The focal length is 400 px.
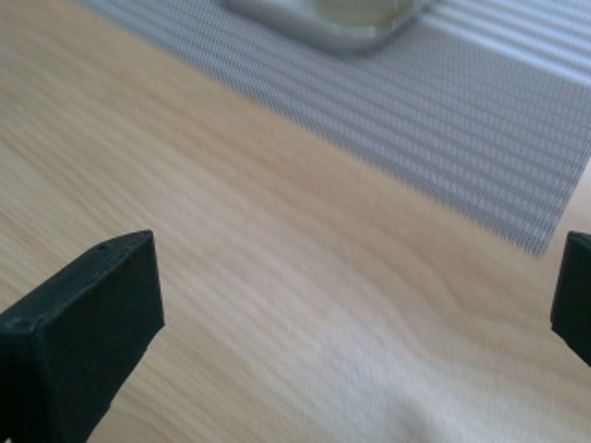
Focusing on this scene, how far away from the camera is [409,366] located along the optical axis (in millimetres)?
152

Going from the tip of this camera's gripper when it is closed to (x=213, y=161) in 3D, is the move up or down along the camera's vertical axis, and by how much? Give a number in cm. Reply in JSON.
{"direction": "up", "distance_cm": 3.8}

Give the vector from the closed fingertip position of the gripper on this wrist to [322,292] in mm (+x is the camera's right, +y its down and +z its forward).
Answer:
(-4, 24, 59)

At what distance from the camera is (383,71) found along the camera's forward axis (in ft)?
0.853

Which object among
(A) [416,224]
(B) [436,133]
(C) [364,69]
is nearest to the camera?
(A) [416,224]

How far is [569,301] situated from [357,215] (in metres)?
0.121

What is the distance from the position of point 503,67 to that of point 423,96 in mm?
70

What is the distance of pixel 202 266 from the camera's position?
0.587 feet

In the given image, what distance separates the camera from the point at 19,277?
6.99 inches

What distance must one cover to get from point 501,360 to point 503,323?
1.6 centimetres

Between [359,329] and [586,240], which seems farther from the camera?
[359,329]

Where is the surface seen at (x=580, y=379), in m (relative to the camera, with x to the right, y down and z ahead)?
(0.110, 0.061, 0.147)

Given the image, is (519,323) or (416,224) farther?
(416,224)

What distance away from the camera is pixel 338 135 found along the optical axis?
8.88 inches

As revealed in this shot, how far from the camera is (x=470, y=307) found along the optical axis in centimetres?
16.5

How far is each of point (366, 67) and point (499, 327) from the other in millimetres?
182

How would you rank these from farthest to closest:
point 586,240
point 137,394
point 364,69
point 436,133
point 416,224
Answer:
point 364,69 > point 436,133 > point 416,224 > point 137,394 > point 586,240

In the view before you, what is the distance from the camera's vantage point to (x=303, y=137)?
8.88 inches

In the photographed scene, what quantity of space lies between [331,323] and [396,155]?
0.102 metres

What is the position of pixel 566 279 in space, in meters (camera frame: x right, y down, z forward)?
(0.055, 0.012, 0.077)

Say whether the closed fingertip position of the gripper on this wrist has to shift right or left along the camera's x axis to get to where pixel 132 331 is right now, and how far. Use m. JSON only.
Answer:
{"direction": "left", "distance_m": 0.045}

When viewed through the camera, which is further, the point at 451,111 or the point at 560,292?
the point at 451,111

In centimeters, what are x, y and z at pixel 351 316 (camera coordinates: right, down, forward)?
(2.3, 3.9, 16.4)

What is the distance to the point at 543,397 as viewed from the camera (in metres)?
0.143

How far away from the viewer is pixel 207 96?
0.247 metres

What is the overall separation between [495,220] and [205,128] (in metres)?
0.163

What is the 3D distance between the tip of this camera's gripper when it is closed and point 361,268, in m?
0.069
